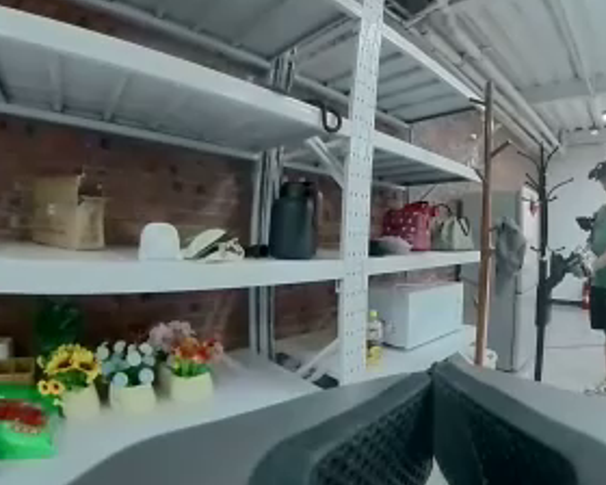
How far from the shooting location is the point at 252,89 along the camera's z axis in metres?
0.76

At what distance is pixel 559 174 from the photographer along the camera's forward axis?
401.8 centimetres

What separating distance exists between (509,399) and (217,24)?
1.46m

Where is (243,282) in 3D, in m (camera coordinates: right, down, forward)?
(-0.138, 0.091, 0.793)

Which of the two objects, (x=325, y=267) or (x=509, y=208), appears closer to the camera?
(x=325, y=267)

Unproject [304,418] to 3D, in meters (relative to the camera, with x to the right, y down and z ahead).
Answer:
(-0.002, 0.048, 0.087)

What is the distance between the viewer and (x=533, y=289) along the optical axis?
2.28 meters

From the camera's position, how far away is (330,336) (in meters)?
1.64

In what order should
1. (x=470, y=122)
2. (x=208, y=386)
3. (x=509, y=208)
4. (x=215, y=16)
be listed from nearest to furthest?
(x=208, y=386)
(x=215, y=16)
(x=509, y=208)
(x=470, y=122)

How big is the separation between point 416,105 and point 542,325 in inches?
63.30

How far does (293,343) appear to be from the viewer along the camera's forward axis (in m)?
1.56

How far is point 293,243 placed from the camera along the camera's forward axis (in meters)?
0.93

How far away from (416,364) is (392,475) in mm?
1258

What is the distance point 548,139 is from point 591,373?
10.082ft

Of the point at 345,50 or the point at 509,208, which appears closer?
the point at 345,50

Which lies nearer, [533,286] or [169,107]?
[169,107]

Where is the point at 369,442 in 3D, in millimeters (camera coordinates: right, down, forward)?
(14, 53, 79)

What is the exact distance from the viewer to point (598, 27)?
1.55 metres

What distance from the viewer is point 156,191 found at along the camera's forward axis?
1288mm

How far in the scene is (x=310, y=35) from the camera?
1157 millimetres

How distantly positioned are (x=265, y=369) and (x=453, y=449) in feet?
4.04

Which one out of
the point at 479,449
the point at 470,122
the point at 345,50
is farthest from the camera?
the point at 470,122

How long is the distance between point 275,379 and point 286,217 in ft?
1.91
